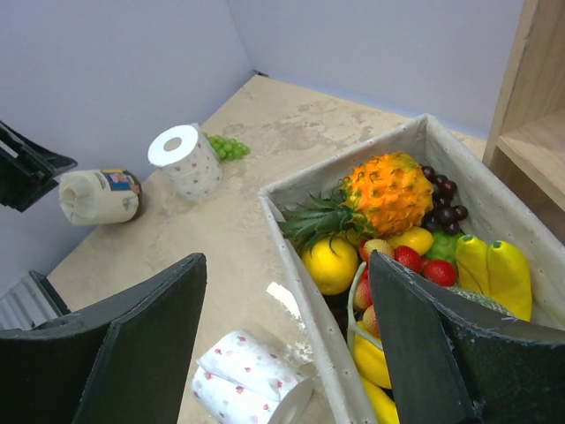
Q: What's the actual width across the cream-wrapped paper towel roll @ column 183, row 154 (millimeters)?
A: 104 mm
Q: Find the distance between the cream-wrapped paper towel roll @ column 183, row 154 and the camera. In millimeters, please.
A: 647 mm
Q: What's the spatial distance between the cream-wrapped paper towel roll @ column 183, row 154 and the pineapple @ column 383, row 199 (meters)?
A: 0.410 m
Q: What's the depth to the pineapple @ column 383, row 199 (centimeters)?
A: 39.0 cm
